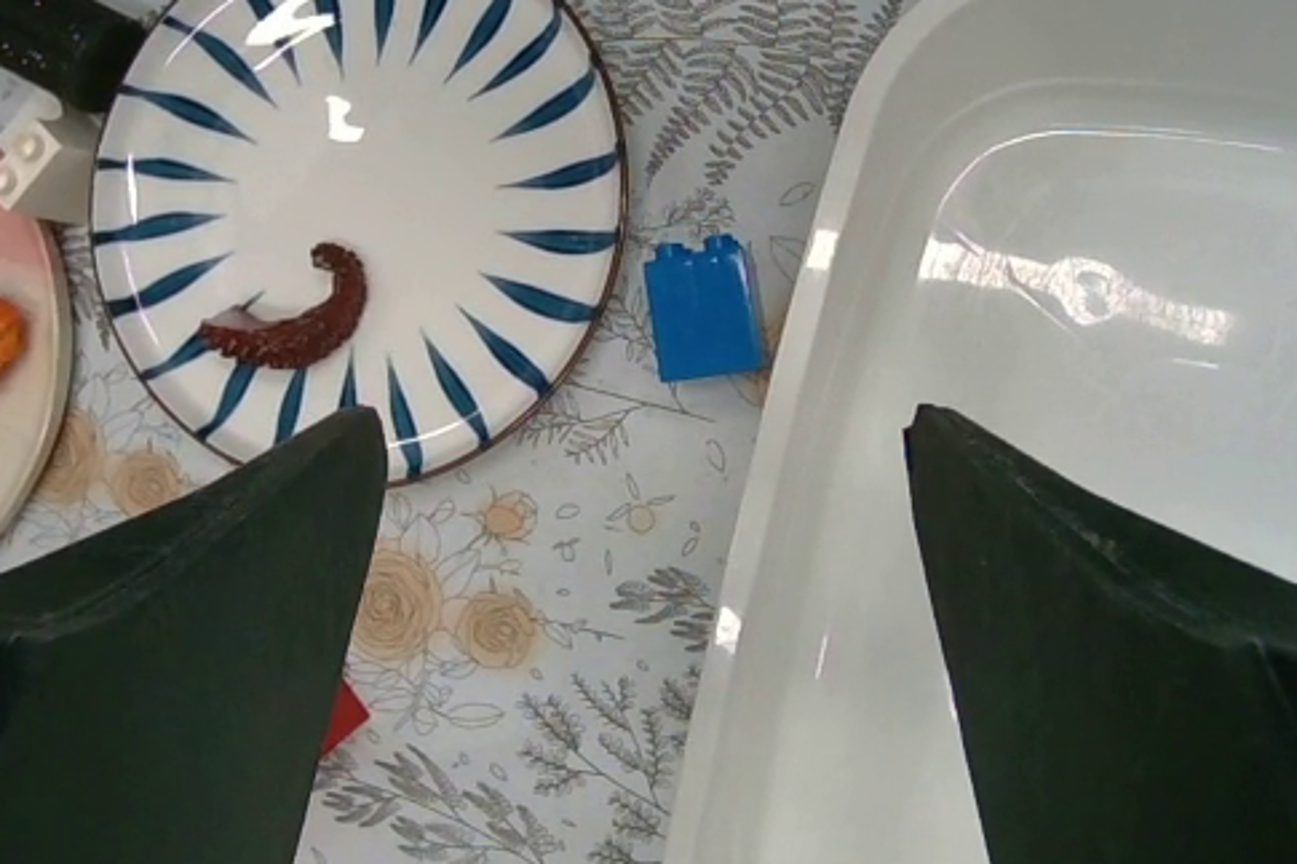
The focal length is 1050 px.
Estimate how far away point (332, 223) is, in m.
0.377
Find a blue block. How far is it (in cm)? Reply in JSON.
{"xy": [701, 298], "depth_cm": 32.2}
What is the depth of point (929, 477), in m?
0.138
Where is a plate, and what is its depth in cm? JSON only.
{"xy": [381, 89], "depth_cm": 37.6}
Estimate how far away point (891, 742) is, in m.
0.331
